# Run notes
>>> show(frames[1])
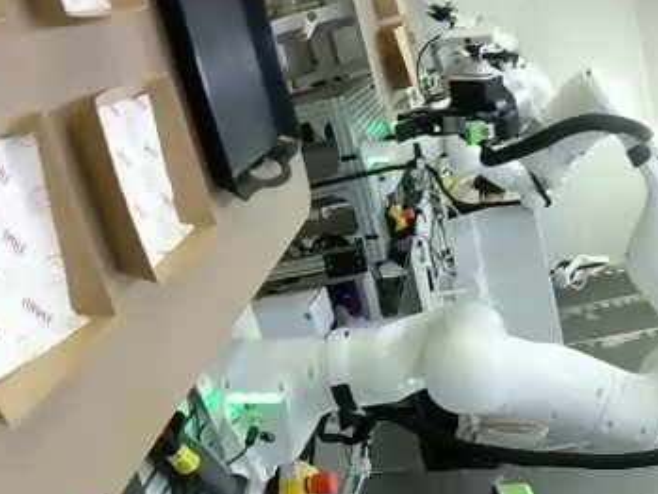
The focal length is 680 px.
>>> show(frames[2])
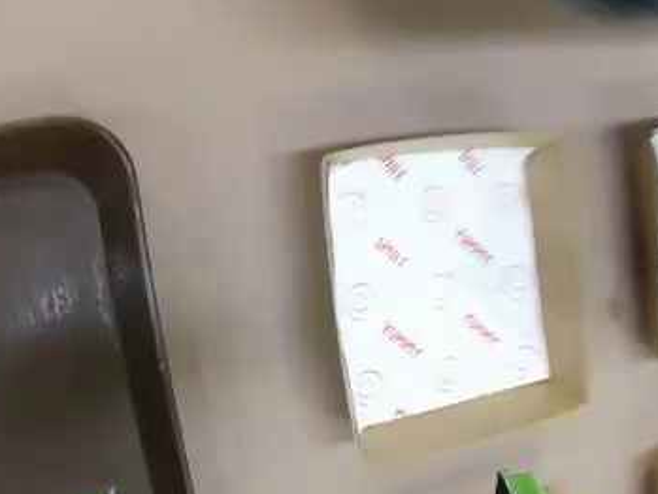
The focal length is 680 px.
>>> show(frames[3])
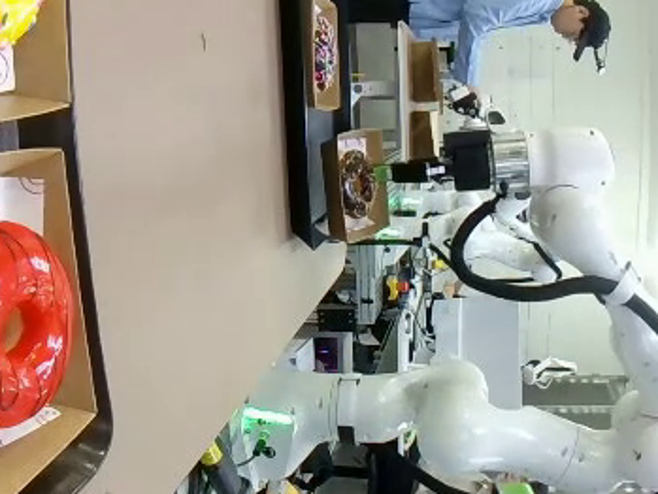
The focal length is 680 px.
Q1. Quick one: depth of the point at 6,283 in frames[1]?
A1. 37.5 cm.

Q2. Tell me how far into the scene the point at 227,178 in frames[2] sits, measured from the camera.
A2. 31.3 cm.

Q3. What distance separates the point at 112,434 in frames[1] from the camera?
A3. 44.8 cm.

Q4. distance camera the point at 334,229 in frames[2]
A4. 31.8 cm.

